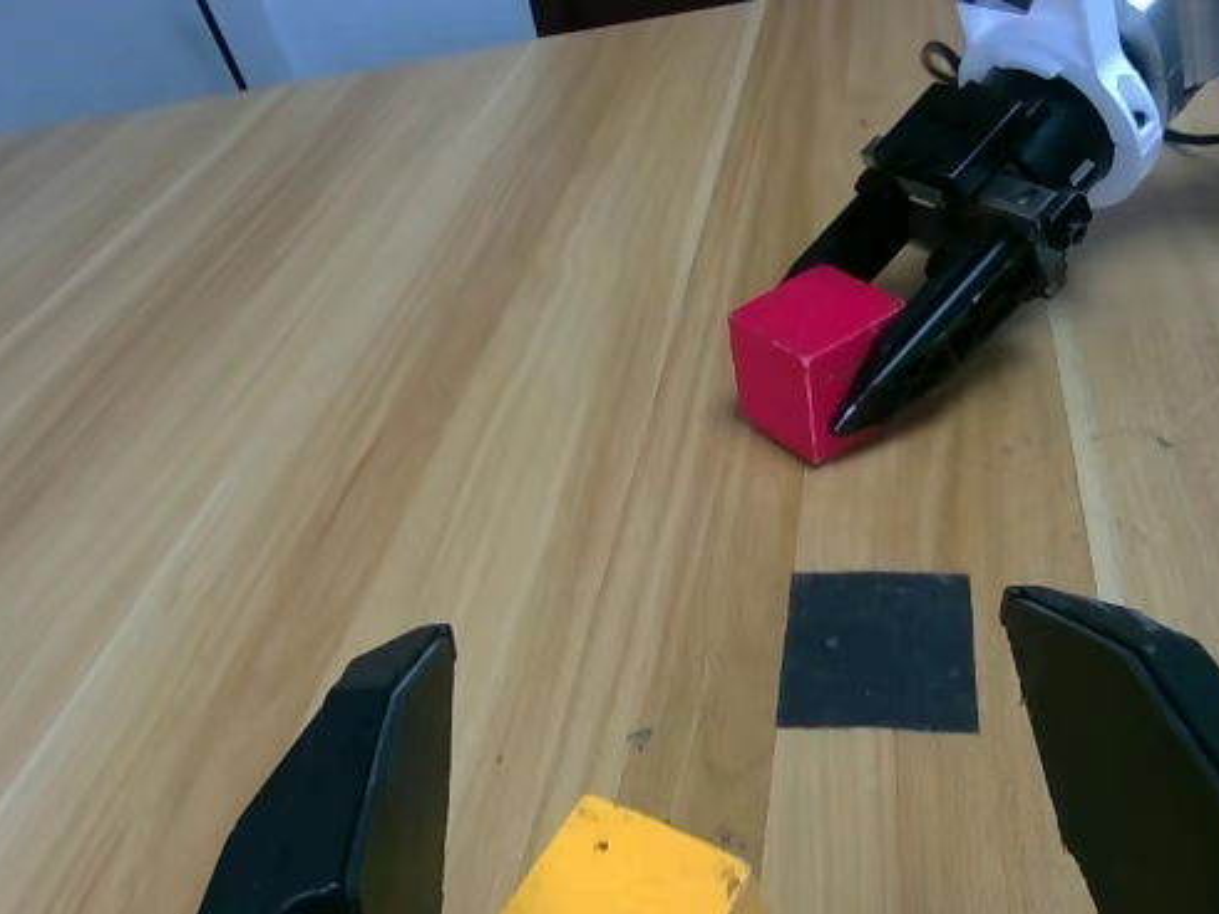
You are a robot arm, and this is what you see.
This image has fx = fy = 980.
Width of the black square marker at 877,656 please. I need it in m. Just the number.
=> 0.048
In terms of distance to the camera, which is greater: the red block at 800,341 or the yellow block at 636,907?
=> red block
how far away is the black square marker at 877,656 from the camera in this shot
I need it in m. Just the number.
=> 0.261
